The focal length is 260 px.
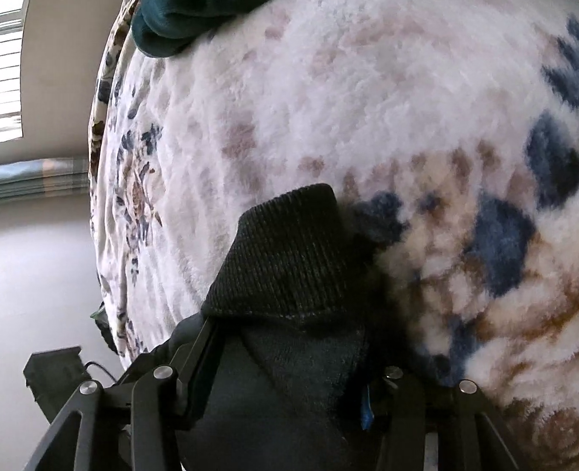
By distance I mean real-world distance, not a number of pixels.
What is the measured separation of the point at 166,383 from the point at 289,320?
46 millimetres

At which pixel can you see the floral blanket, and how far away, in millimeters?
(364,91), 82 millimeters

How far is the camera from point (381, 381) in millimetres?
74

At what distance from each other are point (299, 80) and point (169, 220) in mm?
157

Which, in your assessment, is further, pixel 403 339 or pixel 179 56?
pixel 179 56

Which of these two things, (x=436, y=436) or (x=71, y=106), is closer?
(x=436, y=436)

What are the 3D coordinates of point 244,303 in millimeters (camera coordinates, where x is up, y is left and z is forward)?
(-24, 16, 91)

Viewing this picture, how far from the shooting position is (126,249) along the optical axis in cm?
35.0

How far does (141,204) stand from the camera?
26.3cm

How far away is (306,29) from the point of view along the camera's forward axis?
0.304 feet

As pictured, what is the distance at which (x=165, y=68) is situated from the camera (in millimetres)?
194

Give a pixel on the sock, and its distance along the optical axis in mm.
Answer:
[287, 271], 86 mm

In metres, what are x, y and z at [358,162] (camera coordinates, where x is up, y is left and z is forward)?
(0.026, -0.024, 0.089)

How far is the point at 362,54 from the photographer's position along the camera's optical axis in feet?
0.258

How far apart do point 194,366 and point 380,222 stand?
8.0 cm

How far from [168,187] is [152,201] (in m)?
0.046

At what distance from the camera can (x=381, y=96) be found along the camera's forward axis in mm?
78

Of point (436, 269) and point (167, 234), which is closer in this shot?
point (436, 269)

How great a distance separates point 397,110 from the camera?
7.5cm
